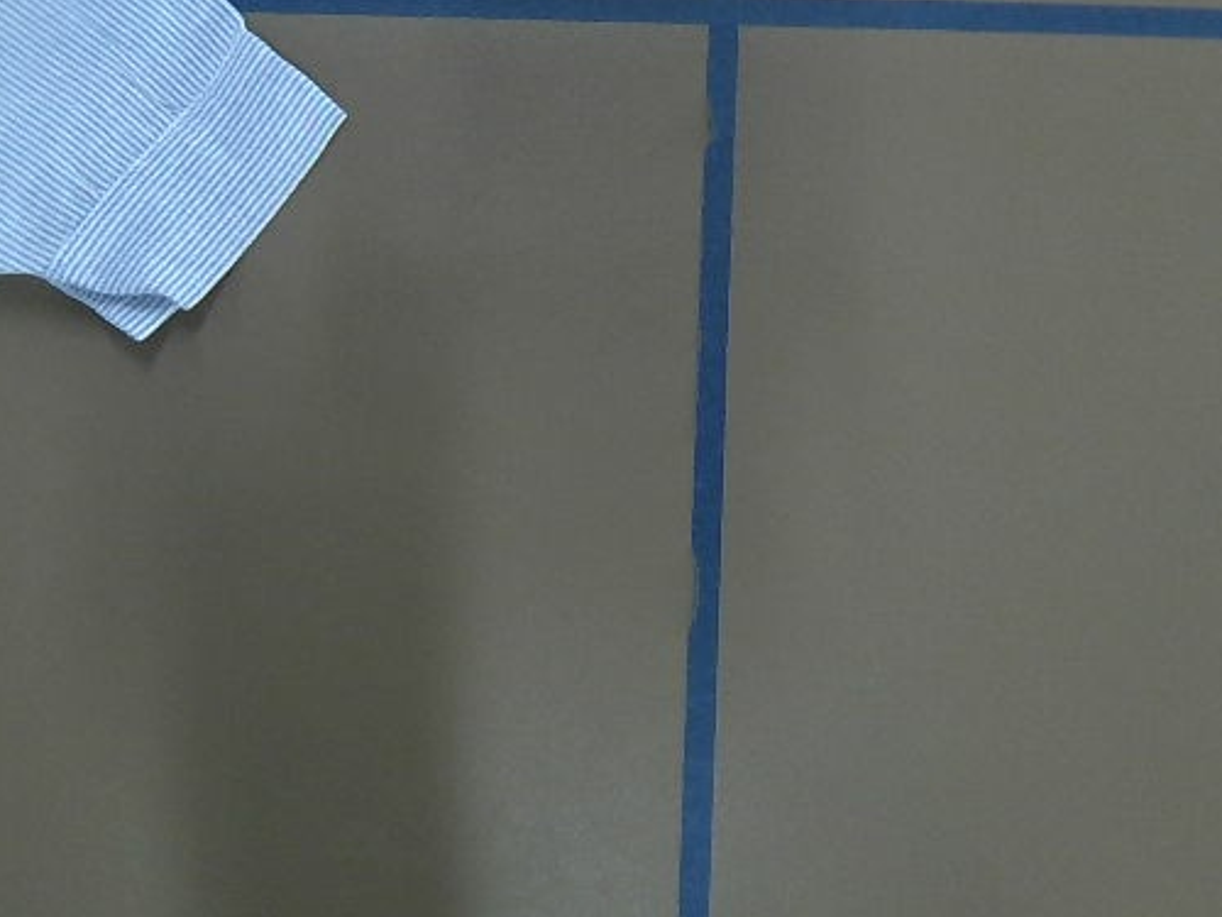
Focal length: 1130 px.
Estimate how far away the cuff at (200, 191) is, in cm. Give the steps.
True size ≈ 10.3 cm
Endpoints: (98, 312), (301, 74)
Size in pixels = √((301 − 98)² + (312 − 74)²) = 313 px
Distance from the camera = focal length × true size / size in pixels = 1130 × 10.3 / 313 = 37.2 cm
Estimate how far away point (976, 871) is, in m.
0.364
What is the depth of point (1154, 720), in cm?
36.4
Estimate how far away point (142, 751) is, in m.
0.370
